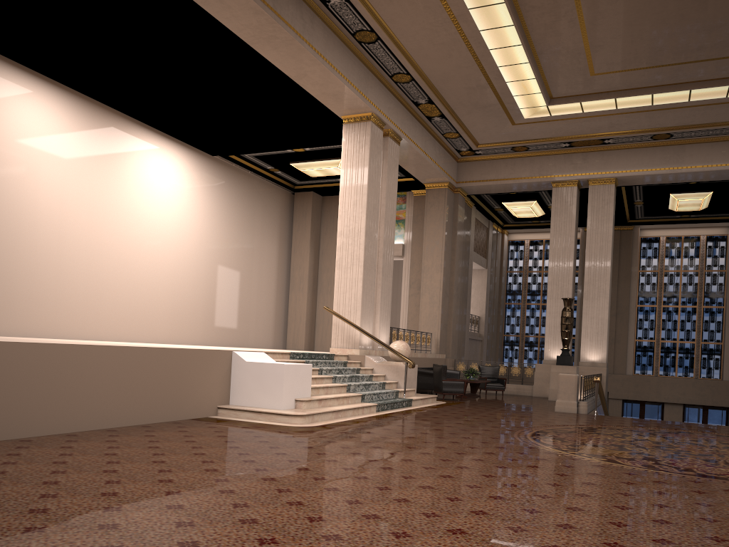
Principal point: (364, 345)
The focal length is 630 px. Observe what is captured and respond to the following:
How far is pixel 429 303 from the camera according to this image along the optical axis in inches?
760

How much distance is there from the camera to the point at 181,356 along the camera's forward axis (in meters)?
8.41

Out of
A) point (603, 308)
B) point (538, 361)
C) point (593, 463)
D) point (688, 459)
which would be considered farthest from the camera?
point (538, 361)

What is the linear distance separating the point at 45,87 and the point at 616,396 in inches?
809

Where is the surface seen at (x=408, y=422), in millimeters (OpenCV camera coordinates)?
(683, 1184, 9622)

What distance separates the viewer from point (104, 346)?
23.7ft

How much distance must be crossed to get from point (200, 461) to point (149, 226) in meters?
11.6

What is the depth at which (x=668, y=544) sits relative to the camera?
12.3 feet

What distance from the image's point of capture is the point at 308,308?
21270mm

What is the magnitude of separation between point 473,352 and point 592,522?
19110mm

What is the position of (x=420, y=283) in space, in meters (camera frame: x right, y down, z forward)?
(1.80, -2.01, 20.21)

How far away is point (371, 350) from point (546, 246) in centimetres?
1410

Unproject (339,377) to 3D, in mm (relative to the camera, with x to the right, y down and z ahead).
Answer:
(-456, 599, 11640)

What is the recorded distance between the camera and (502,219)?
24521mm

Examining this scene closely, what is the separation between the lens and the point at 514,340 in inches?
1031

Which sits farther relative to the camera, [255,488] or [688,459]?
[688,459]

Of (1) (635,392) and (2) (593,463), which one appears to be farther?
(1) (635,392)

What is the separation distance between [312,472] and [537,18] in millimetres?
10291

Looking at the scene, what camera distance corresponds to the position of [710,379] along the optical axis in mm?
23156

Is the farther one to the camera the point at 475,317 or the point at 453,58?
the point at 475,317

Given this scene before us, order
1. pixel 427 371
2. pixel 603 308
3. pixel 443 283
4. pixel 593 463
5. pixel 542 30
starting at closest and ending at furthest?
1. pixel 593 463
2. pixel 542 30
3. pixel 427 371
4. pixel 603 308
5. pixel 443 283

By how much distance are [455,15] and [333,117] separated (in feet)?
12.3

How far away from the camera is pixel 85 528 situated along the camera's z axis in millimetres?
3456
